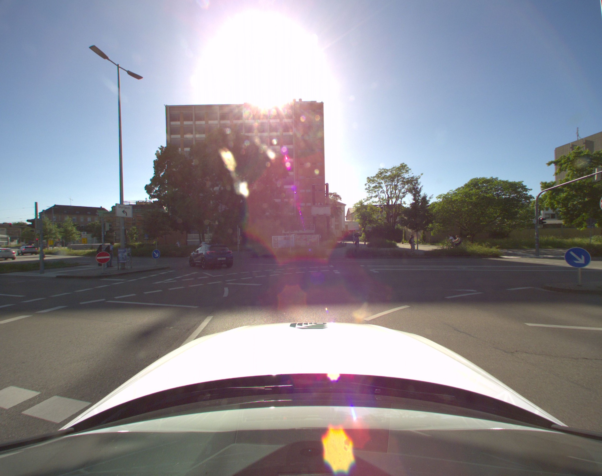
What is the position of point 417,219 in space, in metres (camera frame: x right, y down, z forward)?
(9.78, -1.45, 19.58)

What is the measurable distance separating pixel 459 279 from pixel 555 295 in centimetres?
280

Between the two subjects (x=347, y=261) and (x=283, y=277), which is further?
(x=347, y=261)

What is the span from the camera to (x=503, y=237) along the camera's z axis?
29937mm

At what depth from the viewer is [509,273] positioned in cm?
1012

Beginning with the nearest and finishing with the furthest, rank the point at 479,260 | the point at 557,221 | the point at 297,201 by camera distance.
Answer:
the point at 479,260, the point at 557,221, the point at 297,201

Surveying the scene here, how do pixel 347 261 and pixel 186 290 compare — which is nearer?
pixel 186 290

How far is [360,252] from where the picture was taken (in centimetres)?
2111

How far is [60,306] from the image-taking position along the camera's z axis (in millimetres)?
5789

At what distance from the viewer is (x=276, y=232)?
41067 millimetres

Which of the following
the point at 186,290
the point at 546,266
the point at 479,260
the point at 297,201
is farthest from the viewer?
the point at 297,201

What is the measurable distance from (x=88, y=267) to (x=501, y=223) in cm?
4103

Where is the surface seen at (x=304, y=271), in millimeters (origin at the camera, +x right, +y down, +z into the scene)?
(-25, 1805, 11781)

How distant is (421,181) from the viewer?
2049 centimetres

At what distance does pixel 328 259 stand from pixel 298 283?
1178 cm

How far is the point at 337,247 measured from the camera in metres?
32.4

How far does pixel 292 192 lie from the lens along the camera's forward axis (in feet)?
201

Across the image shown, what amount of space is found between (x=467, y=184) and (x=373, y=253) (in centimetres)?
1592

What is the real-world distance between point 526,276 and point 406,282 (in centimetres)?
514

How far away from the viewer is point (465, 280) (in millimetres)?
8383

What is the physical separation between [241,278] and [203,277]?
1947 mm

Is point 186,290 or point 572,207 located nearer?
point 186,290

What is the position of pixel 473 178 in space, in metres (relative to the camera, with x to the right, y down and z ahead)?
(20.26, -6.96, 27.12)
